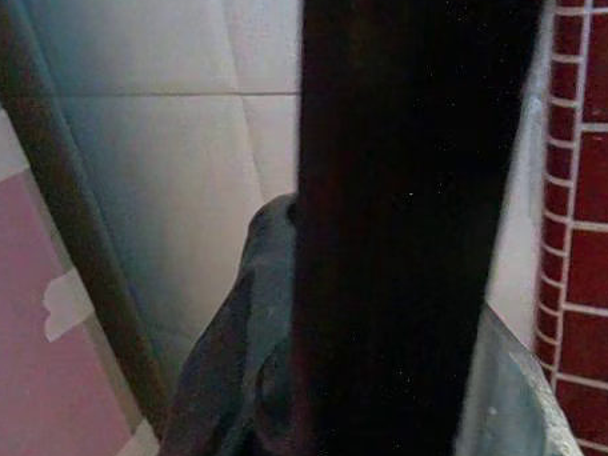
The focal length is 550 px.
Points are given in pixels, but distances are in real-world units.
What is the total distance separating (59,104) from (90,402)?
230mm

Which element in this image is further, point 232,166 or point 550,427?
point 232,166

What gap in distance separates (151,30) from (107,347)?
216mm

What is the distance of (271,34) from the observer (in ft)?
0.986

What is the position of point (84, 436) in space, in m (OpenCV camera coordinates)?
(-0.145, 0.138, 0.365)

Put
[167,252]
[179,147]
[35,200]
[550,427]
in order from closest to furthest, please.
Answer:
[550,427]
[35,200]
[179,147]
[167,252]

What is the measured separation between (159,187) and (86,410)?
0.167 metres

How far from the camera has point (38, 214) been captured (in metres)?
0.328

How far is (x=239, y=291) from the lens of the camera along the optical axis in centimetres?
7.7

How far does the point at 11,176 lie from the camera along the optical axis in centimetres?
31.1

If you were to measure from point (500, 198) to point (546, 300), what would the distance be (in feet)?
0.896

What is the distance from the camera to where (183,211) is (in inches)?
16.80

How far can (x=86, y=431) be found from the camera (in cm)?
36.6

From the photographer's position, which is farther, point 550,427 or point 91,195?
point 91,195

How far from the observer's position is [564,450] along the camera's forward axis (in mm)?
62

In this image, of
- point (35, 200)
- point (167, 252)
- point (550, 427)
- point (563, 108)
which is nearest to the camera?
point (550, 427)

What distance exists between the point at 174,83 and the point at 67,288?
15.0cm

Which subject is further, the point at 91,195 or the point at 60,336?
the point at 91,195

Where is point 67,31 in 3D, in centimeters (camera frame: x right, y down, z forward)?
(-16.9, -14.1, 38.7)

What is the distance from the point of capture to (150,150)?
40.9 centimetres

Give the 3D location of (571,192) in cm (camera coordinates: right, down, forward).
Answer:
(12.9, -1.7, 26.1)

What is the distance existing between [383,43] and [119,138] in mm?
405

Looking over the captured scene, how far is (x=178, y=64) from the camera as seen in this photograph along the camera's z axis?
350 mm
